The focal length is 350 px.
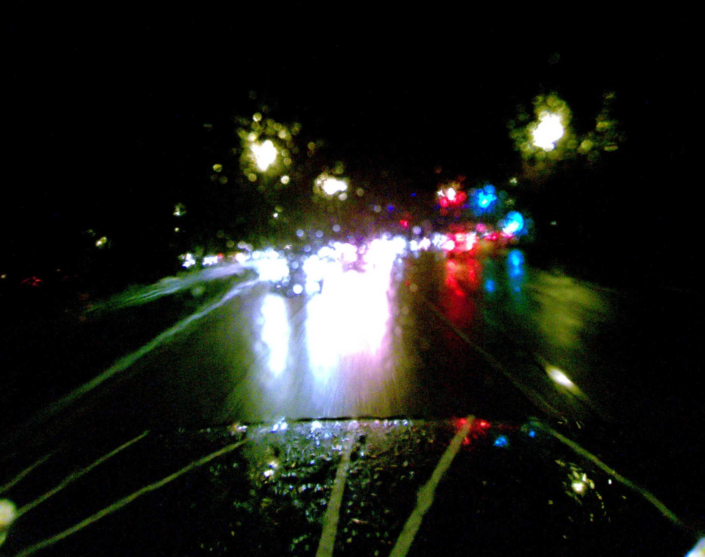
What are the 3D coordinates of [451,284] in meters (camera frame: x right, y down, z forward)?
(3.30, 0.19, 11.57)

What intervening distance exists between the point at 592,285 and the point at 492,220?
1190 inches

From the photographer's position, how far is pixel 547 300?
8.32m

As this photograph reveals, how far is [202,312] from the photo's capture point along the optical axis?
27.2 feet

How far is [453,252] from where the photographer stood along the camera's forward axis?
24.5 meters

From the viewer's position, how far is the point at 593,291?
9.35 metres

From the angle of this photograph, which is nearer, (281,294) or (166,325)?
(166,325)

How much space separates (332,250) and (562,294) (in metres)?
18.8

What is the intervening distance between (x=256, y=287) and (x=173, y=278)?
28.7 ft

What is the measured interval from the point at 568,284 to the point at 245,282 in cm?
1123

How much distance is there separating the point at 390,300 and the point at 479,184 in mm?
33645

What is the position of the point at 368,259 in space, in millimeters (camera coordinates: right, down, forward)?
(906, -1098, 19682)

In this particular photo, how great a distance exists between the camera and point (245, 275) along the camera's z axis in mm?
17801

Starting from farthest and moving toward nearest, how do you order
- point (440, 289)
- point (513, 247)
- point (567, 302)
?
point (513, 247) > point (440, 289) > point (567, 302)

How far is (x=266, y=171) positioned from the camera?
25.9 metres

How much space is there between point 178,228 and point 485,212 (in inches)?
1674

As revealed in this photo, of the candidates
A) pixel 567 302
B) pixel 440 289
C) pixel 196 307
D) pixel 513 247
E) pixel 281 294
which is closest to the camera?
pixel 567 302

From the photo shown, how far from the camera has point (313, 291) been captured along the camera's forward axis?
1141 centimetres

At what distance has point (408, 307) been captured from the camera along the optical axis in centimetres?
836

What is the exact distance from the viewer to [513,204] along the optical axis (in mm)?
37036

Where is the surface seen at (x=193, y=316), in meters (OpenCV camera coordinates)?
(-3.52, 0.83, 7.85)

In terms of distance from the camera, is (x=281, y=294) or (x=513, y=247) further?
(x=513, y=247)

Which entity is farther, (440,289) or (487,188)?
(487,188)
